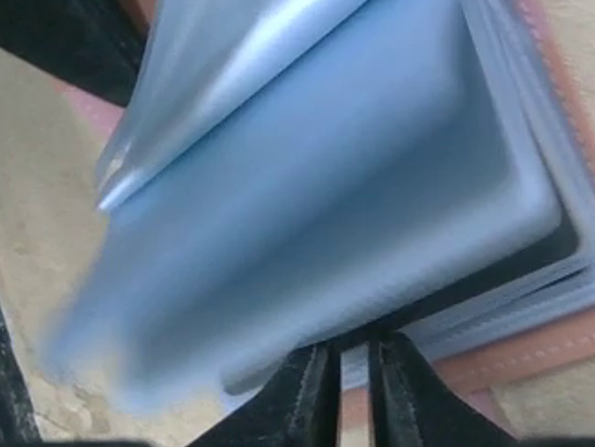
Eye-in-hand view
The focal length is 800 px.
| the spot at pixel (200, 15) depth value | 159 mm |
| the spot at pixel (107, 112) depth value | 204 mm |
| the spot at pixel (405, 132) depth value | 140 mm |
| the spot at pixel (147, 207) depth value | 174 mm |
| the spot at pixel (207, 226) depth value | 164 mm |
